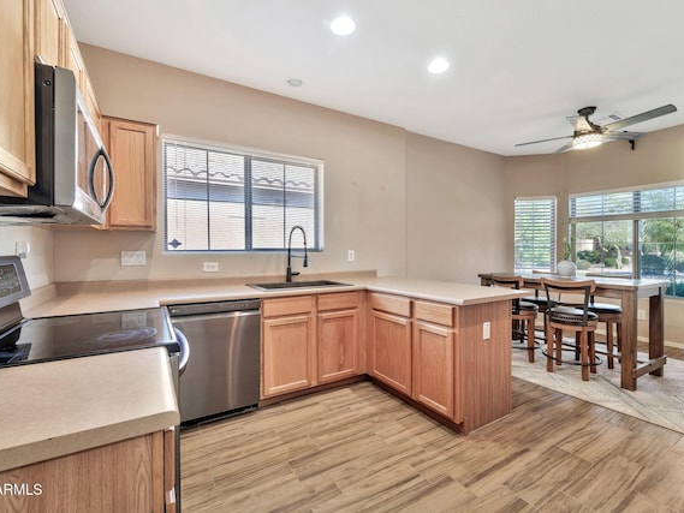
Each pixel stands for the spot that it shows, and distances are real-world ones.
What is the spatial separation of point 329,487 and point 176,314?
140cm

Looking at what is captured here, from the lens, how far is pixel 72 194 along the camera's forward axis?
96cm

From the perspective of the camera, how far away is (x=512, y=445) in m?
2.14

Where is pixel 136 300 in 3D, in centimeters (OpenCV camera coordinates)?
(-132, 28, 215)

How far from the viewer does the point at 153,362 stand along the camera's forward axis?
39.0 inches

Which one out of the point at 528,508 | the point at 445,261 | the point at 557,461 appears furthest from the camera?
the point at 445,261

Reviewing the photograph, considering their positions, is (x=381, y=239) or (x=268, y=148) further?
(x=381, y=239)

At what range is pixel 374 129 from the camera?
3.95 metres

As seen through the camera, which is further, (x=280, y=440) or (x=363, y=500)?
(x=280, y=440)

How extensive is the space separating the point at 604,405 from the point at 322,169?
3210mm

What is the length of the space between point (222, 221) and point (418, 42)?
2.16m

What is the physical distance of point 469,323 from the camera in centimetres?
223

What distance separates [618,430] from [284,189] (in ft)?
10.8

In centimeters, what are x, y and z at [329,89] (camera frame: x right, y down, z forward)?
(-12, -158, 318)

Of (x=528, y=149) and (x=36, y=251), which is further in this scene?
(x=528, y=149)

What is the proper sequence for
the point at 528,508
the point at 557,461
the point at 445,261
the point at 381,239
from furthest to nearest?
the point at 445,261
the point at 381,239
the point at 557,461
the point at 528,508

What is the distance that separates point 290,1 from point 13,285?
6.96 feet

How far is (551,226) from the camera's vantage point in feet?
17.5

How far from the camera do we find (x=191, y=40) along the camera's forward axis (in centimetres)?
244

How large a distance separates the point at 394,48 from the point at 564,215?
13.6 ft

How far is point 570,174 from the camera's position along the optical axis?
512 cm

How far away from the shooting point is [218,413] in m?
2.47

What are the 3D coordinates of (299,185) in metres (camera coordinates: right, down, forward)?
(-0.44, -0.74, 3.49)
